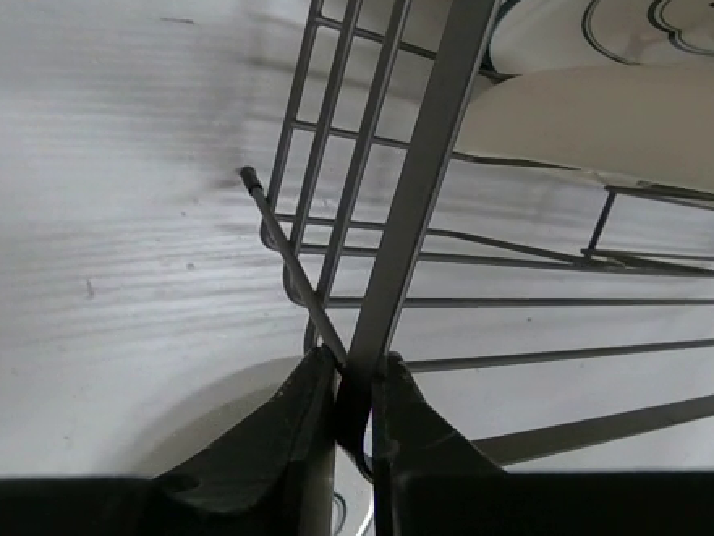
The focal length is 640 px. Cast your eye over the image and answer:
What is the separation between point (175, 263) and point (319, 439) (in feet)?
0.45

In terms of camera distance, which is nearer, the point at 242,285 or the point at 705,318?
the point at 242,285

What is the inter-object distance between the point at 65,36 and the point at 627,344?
37.6 centimetres

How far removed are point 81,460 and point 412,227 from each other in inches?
7.05

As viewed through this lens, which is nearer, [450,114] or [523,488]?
[523,488]

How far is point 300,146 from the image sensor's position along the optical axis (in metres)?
0.22

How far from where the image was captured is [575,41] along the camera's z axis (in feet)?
0.67

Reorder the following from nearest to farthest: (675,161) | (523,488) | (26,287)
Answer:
(523,488)
(675,161)
(26,287)

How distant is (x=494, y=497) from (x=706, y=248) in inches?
17.72

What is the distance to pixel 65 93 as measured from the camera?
0.585 feet

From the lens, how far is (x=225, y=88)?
201 millimetres

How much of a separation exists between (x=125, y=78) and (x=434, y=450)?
14.9 cm

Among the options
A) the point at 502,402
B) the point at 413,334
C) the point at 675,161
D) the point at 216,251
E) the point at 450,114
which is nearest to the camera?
the point at 450,114

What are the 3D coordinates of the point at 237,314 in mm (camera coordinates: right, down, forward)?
(-45, 18, 241)

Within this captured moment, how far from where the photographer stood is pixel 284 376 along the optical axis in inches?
10.50

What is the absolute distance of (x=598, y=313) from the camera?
0.38 m

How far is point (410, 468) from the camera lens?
0.255ft

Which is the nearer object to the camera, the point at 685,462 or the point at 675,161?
the point at 675,161

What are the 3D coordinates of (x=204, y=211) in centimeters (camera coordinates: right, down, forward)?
(-5.1, -1.9, 21.5)

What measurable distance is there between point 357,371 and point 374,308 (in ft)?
0.04

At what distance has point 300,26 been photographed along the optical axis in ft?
0.67

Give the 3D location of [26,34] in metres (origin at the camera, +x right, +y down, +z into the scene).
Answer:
(-0.085, -0.060, 0.168)

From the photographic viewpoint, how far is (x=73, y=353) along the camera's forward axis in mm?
212
